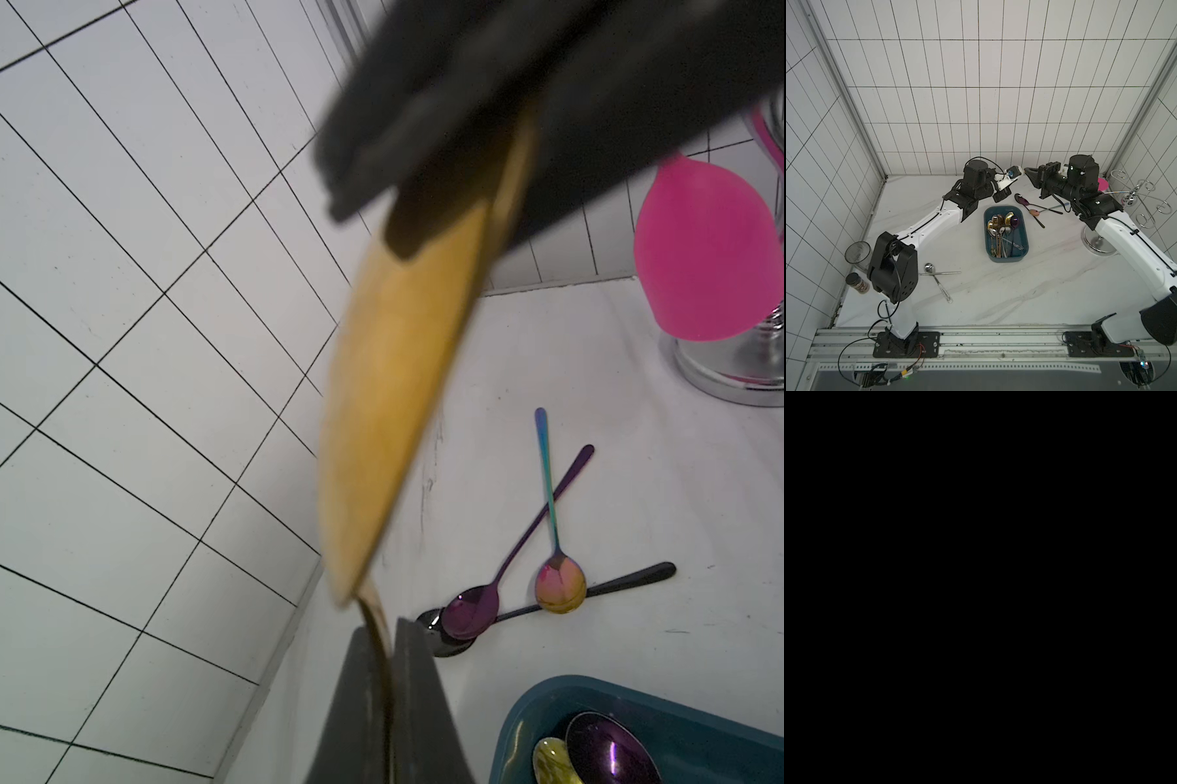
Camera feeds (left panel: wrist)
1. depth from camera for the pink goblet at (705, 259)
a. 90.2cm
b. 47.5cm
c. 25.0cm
c
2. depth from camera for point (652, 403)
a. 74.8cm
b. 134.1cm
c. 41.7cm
c
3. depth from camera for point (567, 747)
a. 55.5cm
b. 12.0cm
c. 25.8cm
c
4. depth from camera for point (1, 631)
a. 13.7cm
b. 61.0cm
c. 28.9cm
c
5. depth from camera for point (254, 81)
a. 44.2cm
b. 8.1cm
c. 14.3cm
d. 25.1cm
a
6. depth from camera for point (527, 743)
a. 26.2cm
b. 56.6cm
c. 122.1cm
a
